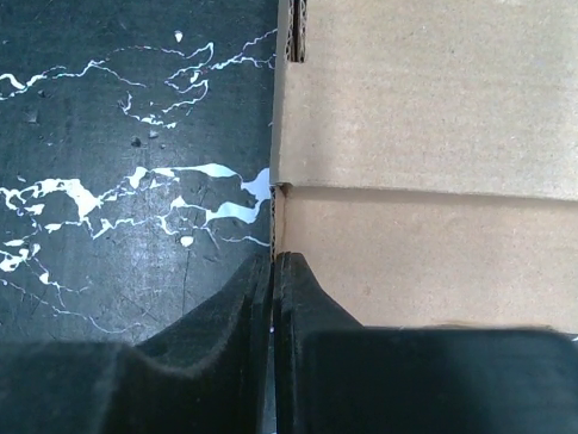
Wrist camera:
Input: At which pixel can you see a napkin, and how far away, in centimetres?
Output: This photo doesn't show any napkin.
Input: what depth is the paper box at 453,98 at
Give it in centimetres.
Output: Close to 11.6 centimetres.
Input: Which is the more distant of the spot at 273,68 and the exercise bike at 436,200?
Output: I can't answer that: there isn't an exercise bike in the photo.
